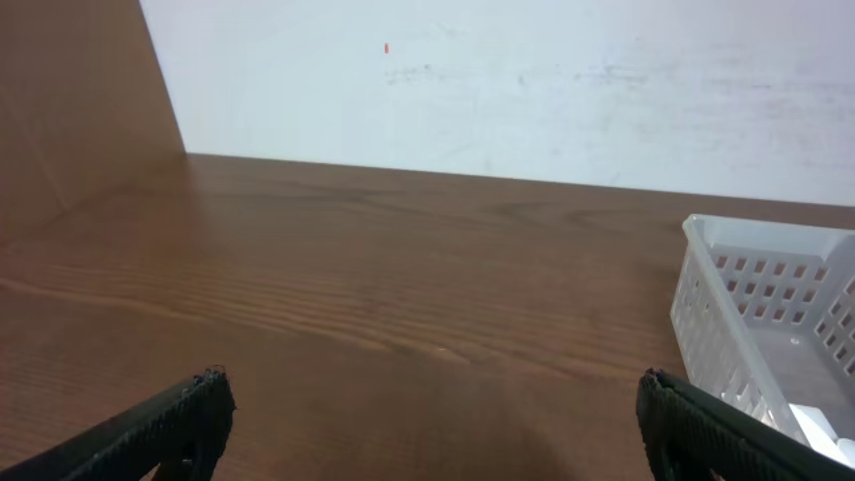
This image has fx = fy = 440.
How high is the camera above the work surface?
The camera is at 9.9 inches.
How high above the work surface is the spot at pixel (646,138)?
It's 3.0 inches up.
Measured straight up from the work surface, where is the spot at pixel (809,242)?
Its height is 3.3 inches.
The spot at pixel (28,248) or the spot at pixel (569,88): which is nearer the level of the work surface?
It's the spot at pixel (28,248).
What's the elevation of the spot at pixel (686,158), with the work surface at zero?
Its height is 2.2 inches.
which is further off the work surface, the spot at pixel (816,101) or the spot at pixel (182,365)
The spot at pixel (816,101) is higher.
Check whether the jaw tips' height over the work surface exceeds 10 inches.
no
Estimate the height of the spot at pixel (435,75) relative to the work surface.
Its height is 5.4 inches.
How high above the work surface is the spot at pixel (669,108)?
Its height is 4.5 inches.
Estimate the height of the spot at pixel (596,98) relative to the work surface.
It's 4.8 inches up.
